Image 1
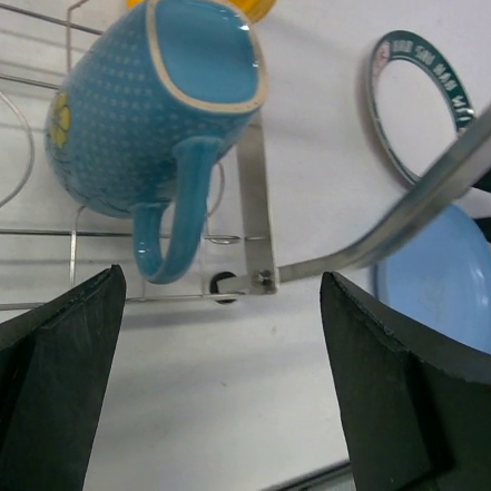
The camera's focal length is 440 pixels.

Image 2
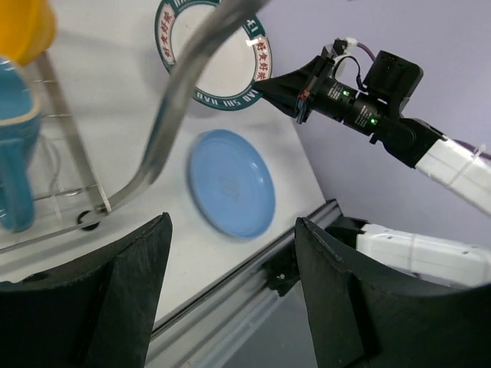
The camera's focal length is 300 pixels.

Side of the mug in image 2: left.
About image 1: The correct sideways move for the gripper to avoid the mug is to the right.
